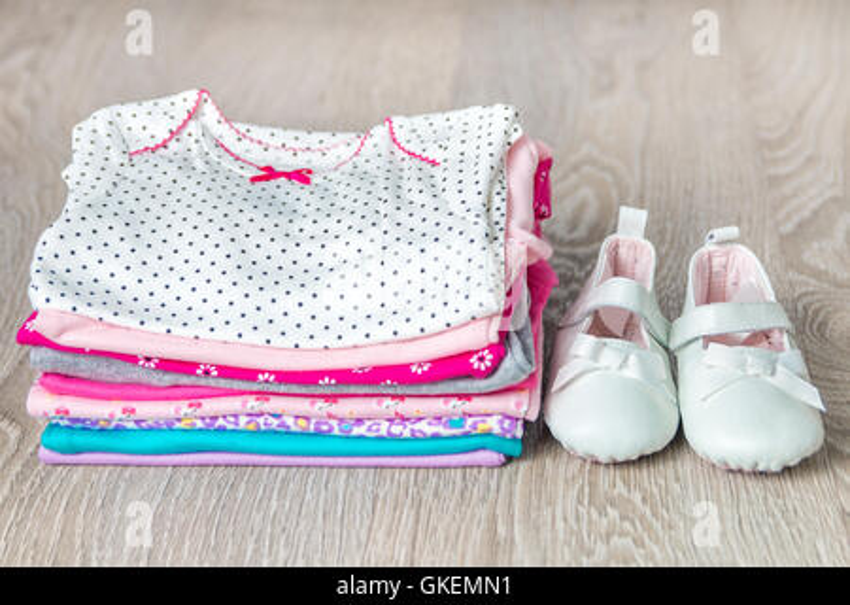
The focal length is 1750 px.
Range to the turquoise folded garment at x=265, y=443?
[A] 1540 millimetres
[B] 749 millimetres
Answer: B
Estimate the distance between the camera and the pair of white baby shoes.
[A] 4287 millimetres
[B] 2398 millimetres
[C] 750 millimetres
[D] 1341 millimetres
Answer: C
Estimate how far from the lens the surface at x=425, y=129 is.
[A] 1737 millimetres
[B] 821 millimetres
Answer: B
